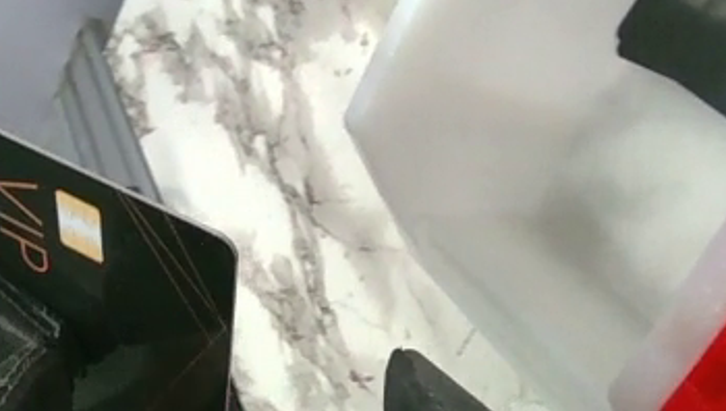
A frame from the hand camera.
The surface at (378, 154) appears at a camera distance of 25.1 centimeters.
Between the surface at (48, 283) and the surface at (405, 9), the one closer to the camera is the surface at (48, 283).
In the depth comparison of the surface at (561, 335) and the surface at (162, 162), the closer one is the surface at (561, 335).
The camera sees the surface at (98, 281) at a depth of 13.8 centimeters.
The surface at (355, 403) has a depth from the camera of 35.6 centimeters.
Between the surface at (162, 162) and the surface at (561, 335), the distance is 34.4 centimeters.
